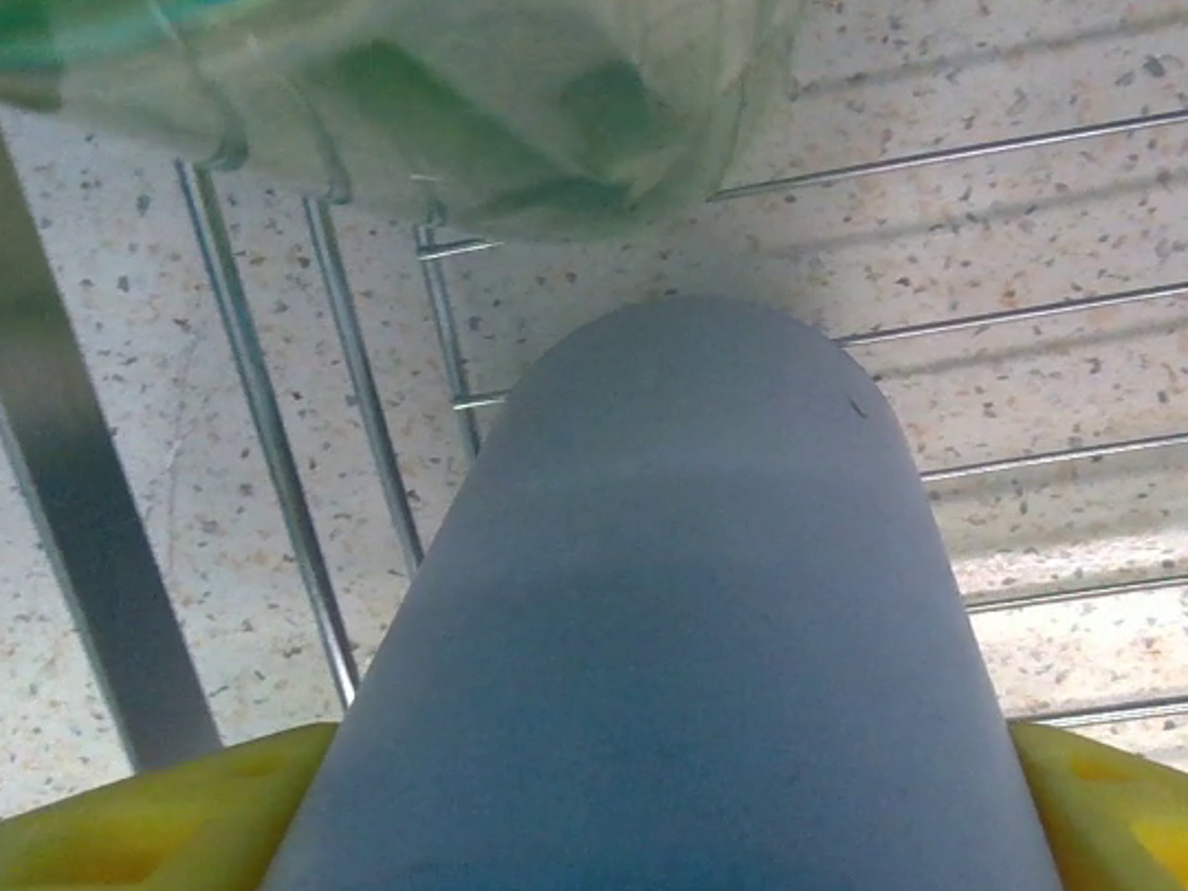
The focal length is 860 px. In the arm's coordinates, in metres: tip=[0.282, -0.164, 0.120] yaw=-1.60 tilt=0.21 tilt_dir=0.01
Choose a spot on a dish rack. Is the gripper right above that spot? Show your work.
Dish rack: at (53, 427)
Spot straight below the gripper: (672, 485)
Error right in the picture ≈ -0.064 m
Error up in the picture ≈ 0.038 m
Picture right, in the arm's axes = (cos(yaw), sin(yaw)) = (cos(-1.60), sin(-1.60)) = (-0.029, -1.000)
Picture up, in the arm's axes = (-sin(yaw), cos(yaw)) = (1.000, -0.029)
Move = error right · picture right + error up · picture up = -0.064 · (-0.029, -1.000) + 0.038 · (1.000, -0.029) = (0.040, 0.063) m
New position = tip + move = (0.282, -0.164) + (0.040, 0.063) = (0.322, -0.101) m
Length of the move = √(0.040² + 0.063²) = 0.075 m
Lined up (within 0.02 m)? 0.075 ≥ 0.02, so no
